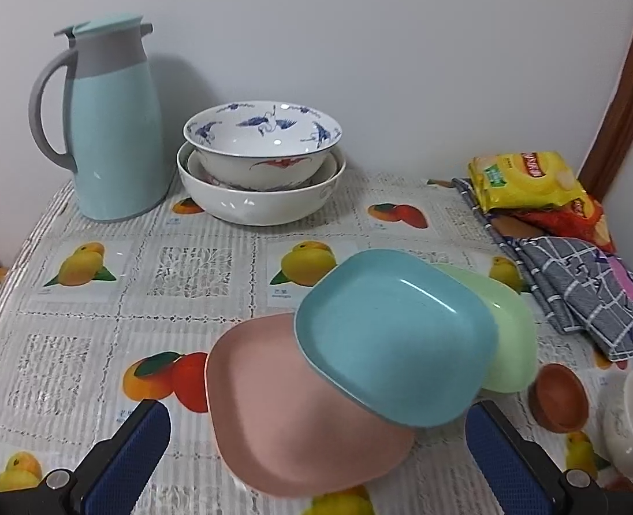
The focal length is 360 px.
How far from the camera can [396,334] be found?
0.885 ft

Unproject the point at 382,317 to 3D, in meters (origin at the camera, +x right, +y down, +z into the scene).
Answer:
(0.053, 0.048, 0.280)

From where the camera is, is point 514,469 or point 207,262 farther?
point 207,262

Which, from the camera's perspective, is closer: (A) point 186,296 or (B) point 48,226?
(A) point 186,296

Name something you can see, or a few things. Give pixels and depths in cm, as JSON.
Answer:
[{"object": "pink plate", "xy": [290, 421], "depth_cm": 23.7}, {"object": "blue-patterned bowl", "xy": [263, 134], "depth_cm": 46.1}, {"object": "larger white bowl", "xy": [261, 195], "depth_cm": 33.2}, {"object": "green plate", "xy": [513, 340], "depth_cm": 30.6}, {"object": "teal jug", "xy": [111, 120], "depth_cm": 31.2}]

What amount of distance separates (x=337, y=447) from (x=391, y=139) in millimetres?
457

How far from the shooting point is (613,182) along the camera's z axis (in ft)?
1.823

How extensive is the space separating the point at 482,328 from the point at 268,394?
0.572ft

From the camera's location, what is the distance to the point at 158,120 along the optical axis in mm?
374

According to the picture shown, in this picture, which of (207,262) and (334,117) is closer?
(207,262)

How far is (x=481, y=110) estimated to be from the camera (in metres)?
0.511

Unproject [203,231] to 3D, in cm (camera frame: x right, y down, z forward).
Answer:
(-12.6, -3.1, 38.4)

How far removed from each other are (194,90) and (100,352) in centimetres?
36.1

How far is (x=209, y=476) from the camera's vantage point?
0.200 m

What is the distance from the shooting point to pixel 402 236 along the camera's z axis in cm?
41.9

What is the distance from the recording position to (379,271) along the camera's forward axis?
0.988 ft

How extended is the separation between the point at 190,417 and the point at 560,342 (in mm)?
385

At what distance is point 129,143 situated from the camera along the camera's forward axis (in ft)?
1.119
